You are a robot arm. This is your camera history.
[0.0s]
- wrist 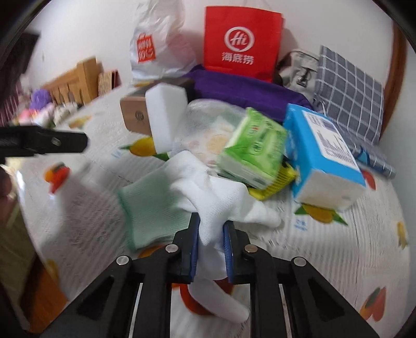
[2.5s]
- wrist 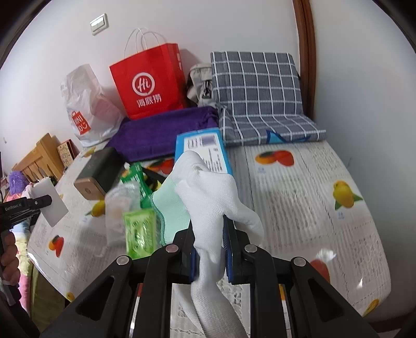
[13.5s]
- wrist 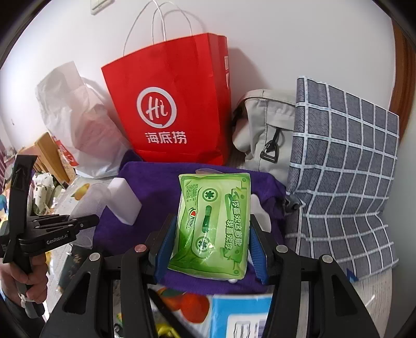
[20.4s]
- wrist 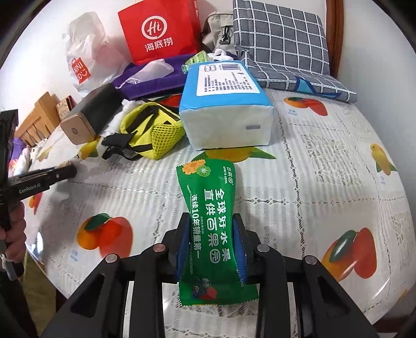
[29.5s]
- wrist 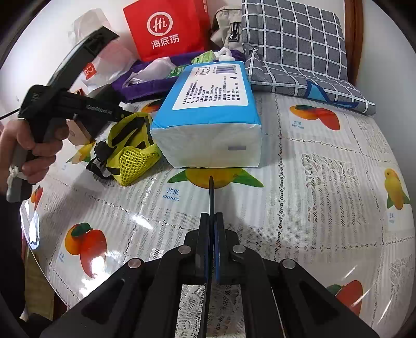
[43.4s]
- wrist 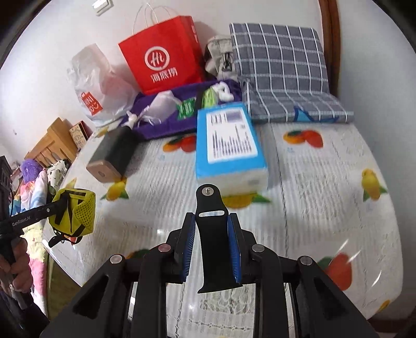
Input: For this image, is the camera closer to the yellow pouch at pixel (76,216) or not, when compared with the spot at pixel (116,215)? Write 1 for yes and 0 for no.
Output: 1
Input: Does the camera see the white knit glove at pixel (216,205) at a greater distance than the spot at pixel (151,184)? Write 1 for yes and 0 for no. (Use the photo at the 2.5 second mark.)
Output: 0
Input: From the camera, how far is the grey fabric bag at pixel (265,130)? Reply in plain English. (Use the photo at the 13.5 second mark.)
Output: The picture puts the grey fabric bag at pixel (265,130) at a depth of 262 millimeters.
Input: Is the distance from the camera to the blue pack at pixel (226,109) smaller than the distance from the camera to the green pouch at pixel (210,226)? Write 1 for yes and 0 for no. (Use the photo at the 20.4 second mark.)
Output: 0
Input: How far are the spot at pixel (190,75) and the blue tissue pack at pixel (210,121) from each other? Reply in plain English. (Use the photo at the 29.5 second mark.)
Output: Measured point to point, the spot at pixel (190,75) and the blue tissue pack at pixel (210,121) are 105 millimeters apart.
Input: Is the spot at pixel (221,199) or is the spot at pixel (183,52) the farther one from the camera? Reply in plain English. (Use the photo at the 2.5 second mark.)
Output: Of the spot at pixel (221,199) and the spot at pixel (183,52), the more remote from the camera is the spot at pixel (183,52).
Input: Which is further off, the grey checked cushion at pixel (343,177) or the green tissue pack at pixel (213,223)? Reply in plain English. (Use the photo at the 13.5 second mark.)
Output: Of the grey checked cushion at pixel (343,177) and the green tissue pack at pixel (213,223), the one with the larger depth is the grey checked cushion.
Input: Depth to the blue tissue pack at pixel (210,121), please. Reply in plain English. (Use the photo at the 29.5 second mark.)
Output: From where the picture was taken, the blue tissue pack at pixel (210,121) is about 110 millimeters away.
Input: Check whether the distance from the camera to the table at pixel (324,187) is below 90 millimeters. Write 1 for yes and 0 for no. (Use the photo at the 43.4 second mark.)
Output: 0
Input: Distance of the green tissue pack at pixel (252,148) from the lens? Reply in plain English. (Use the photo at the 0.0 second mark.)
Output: From the lens, the green tissue pack at pixel (252,148) is about 134 millimeters away.
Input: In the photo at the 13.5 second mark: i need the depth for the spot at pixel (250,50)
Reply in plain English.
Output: The z-distance from the camera to the spot at pixel (250,50) is 247 millimeters.
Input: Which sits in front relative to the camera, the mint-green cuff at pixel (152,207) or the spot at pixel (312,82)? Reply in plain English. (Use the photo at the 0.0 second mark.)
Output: Comparing the mint-green cuff at pixel (152,207) and the spot at pixel (312,82), the smaller distance from the camera belongs to the mint-green cuff at pixel (152,207).
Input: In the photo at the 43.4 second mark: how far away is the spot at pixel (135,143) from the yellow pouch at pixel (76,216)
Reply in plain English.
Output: The distance from the yellow pouch at pixel (76,216) to the spot at pixel (135,143) is 240 millimeters.
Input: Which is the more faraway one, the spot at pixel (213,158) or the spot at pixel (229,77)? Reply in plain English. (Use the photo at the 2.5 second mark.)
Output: Of the spot at pixel (213,158) and the spot at pixel (229,77), the more distant from the viewpoint is the spot at pixel (229,77).
